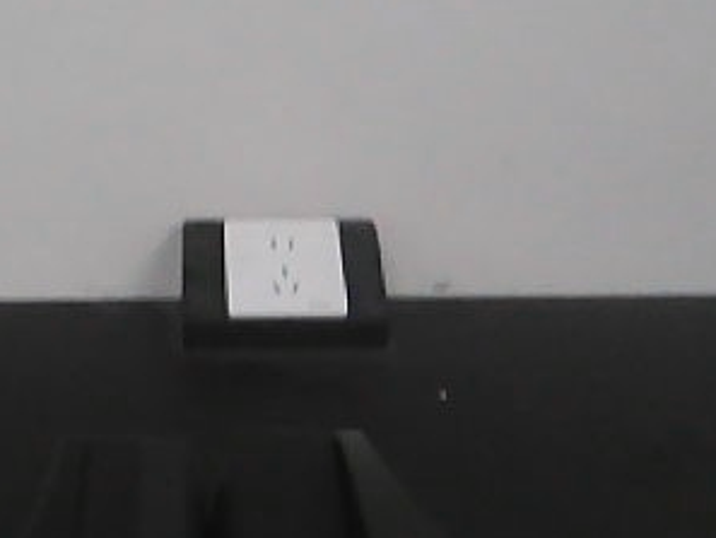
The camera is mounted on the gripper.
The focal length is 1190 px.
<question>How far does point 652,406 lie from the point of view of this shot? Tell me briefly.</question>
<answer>About 81.6 centimetres.</answer>
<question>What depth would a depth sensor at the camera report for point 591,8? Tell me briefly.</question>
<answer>I'd estimate 87.6 centimetres.</answer>
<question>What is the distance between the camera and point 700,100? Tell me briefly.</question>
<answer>It's about 91.9 centimetres away.</answer>
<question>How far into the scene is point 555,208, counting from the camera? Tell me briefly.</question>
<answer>About 93.9 centimetres.</answer>
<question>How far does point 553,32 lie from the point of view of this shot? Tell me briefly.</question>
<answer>The camera is 87.9 centimetres from point 553,32.</answer>
